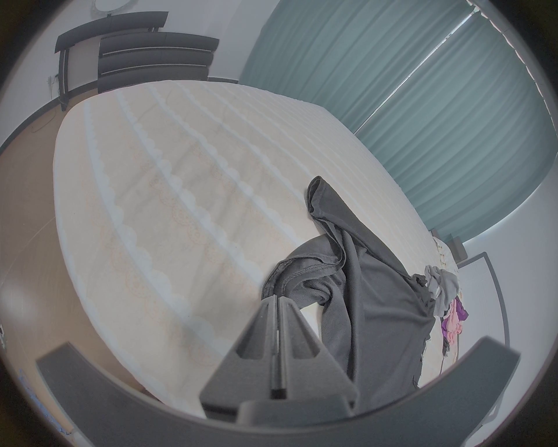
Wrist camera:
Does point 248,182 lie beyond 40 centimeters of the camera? No.
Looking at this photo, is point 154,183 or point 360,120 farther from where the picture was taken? Point 360,120.
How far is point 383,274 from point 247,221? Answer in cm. About 29.2 centimeters.
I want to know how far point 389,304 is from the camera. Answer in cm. About 23.6 centimeters.
